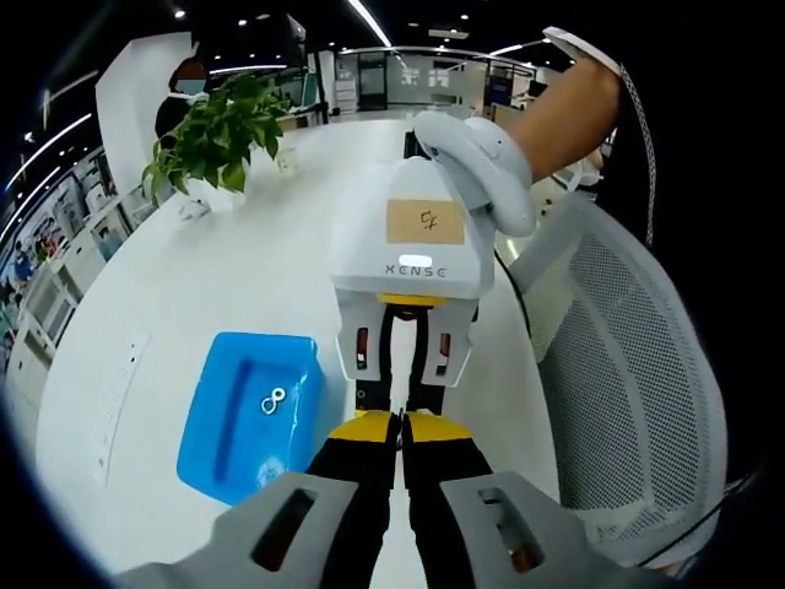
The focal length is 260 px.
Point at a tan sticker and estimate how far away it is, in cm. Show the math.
Location: (415, 221)
Opposite edges: (386, 222), (463, 222)
Size in the image = 463 - 386 = 77 px
Real size ≈ 2.5 cm
Distance from the camera = focal length · real size / size in the image = 260 · 2.5 / 77 = 8.4 cm
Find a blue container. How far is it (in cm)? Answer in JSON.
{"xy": [238, 444], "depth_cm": 19.2}
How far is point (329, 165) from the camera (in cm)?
71.3
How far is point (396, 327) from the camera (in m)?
0.303
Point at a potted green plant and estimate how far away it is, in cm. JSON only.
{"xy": [205, 150], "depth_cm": 36.6}
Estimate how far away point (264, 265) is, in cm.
38.3
